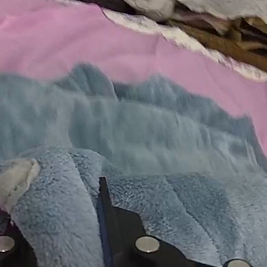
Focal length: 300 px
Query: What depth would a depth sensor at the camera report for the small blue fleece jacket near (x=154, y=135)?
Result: ~11.7 inches
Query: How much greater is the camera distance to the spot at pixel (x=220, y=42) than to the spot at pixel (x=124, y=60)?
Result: ~9.4 inches
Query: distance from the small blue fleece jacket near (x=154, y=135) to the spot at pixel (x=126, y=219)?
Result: ~8.0 inches
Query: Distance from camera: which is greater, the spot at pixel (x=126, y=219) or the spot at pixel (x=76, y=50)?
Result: the spot at pixel (x=76, y=50)
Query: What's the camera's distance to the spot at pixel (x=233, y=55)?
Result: ~27.2 inches
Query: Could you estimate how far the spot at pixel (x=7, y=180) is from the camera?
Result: ~3.7 inches
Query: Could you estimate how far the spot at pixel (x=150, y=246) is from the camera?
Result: ~3.3 inches
